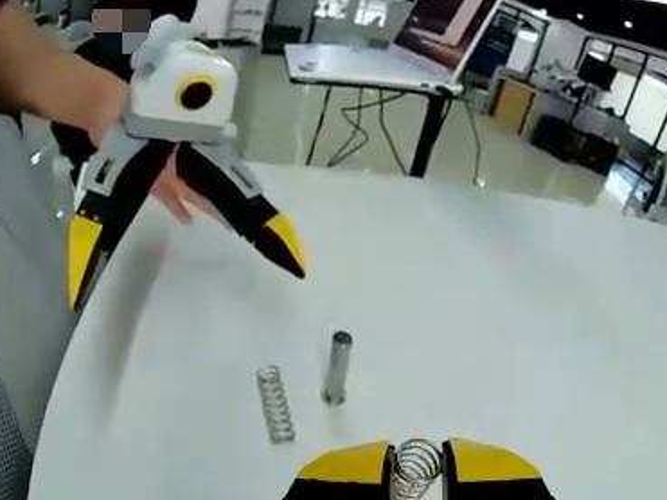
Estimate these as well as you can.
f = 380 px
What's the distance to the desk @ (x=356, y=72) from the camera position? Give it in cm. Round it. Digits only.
52
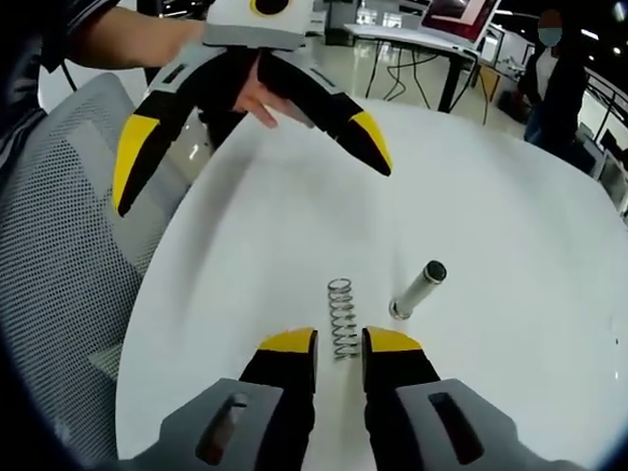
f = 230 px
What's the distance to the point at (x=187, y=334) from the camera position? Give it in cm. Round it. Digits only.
13
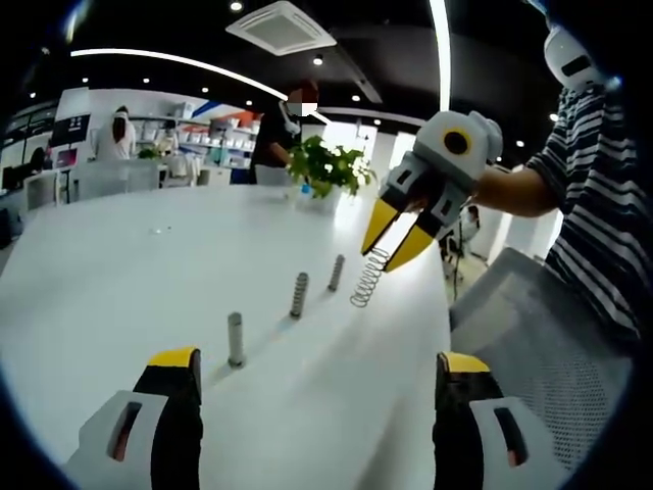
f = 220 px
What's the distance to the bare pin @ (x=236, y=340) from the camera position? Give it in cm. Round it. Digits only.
15
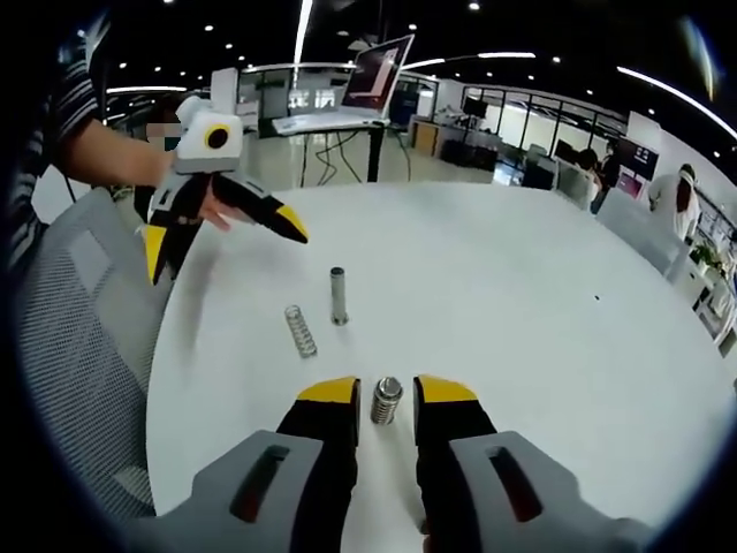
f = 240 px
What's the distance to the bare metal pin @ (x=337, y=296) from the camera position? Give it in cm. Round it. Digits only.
21
